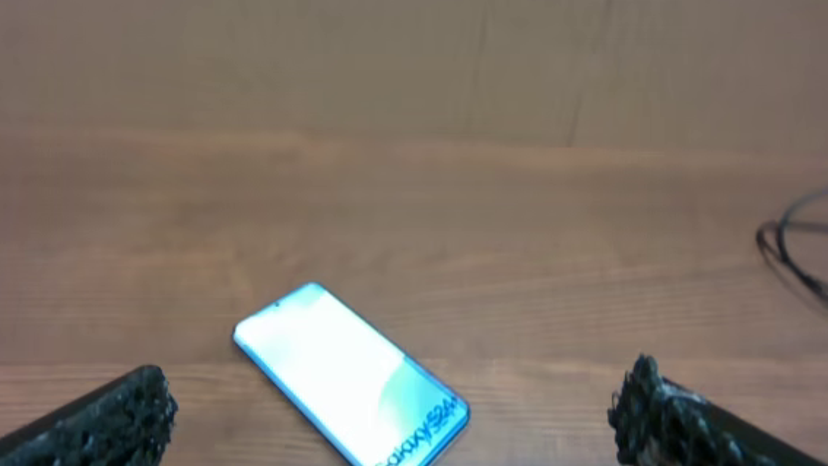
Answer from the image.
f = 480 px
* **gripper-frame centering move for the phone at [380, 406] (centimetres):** left 1.3, then down 15.3
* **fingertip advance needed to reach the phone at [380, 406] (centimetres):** 13.8
